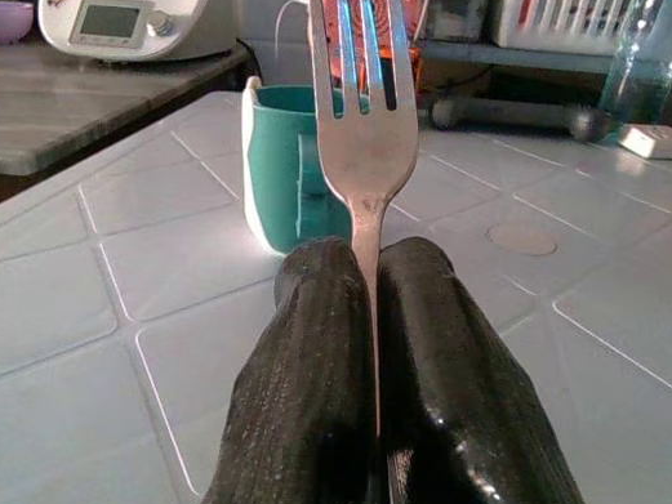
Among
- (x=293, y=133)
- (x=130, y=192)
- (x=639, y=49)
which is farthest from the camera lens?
(x=639, y=49)

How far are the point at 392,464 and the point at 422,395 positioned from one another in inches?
0.53

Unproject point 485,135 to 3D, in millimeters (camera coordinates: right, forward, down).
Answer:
(170, 597, -133)

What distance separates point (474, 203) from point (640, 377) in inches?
7.97

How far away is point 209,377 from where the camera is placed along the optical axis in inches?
8.76

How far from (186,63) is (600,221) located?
69.3 centimetres

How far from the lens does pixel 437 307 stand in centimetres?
7.2

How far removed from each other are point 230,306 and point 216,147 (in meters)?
0.273

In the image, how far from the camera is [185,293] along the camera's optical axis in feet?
0.908

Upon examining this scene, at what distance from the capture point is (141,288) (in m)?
0.279

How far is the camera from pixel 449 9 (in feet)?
2.190

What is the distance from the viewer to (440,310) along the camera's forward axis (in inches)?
2.82

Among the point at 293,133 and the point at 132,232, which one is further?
the point at 132,232

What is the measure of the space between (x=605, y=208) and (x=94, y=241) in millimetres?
390

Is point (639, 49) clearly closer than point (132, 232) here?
No

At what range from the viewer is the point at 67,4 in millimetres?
807

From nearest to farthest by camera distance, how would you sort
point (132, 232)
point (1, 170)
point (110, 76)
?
point (132, 232)
point (1, 170)
point (110, 76)

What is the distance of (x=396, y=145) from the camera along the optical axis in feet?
0.384

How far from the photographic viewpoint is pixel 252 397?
6.2 cm

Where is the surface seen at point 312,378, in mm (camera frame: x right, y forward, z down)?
(-3, 61, 15)

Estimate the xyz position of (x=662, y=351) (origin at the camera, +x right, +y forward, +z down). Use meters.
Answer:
(0.165, 0.268, 0.050)

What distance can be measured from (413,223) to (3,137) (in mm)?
399

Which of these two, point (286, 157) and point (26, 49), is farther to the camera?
point (26, 49)
